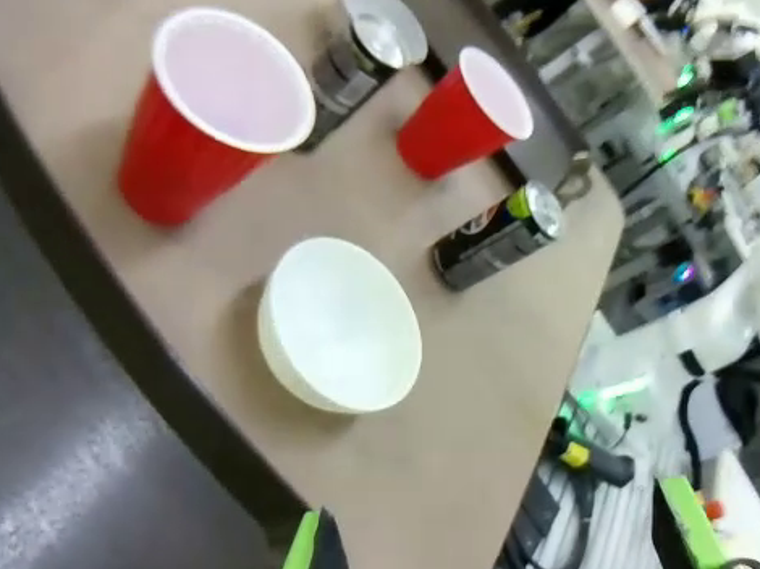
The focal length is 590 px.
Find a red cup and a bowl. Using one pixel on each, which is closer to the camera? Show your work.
Red cup: at (476, 110), depth ≈ 44.8 cm
Bowl: at (338, 328), depth ≈ 34.9 cm
Compare the depths: 34.9 < 44.8
Closer to the camera: bowl
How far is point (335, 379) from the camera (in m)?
0.33
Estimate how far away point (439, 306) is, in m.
0.48
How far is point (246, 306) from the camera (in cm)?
34.3
